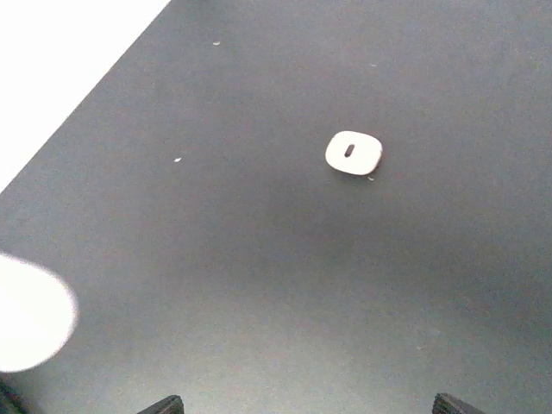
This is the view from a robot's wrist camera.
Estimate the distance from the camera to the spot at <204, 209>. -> 0.444 metres
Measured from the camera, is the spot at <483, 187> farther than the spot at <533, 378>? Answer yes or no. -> yes
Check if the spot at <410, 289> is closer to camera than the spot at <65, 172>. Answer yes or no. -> yes
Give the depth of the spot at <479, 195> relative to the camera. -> 0.339 metres
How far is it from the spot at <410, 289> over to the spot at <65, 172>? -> 0.511 metres
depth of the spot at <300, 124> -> 0.457 metres
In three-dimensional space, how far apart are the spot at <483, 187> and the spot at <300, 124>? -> 0.218 metres
